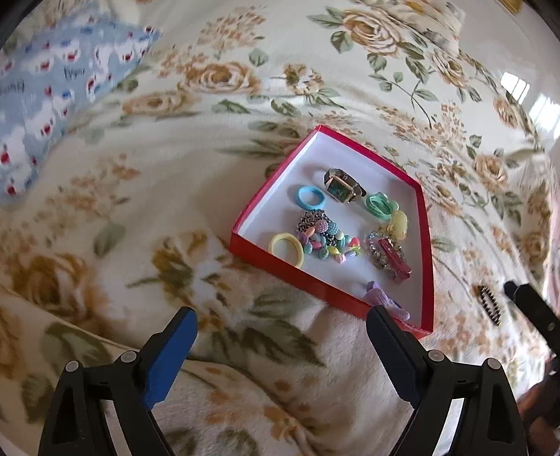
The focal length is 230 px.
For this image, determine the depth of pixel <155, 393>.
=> Close to 0.056m.
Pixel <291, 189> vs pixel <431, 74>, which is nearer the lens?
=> It looks like pixel <291, 189> is nearer.
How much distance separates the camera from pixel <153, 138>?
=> I'd say 0.306m.
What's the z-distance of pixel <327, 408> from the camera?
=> About 0.147m from the camera.
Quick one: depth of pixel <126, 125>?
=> Somewhere near 0.321m.
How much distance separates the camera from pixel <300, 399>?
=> Somewhere near 0.152m.
